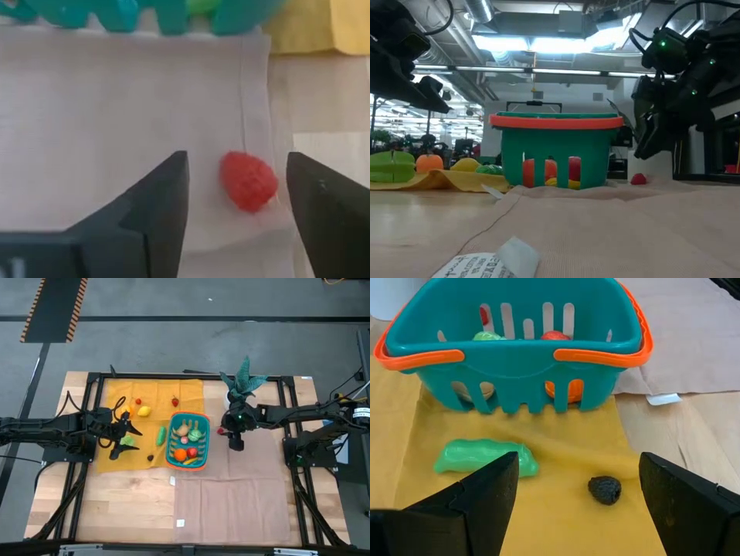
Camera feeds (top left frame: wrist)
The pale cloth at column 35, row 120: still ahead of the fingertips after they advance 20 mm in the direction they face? yep
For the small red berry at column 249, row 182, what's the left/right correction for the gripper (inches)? 0.4 in right
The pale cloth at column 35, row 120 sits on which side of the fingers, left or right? left
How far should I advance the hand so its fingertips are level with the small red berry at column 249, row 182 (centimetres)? around 2.7 cm
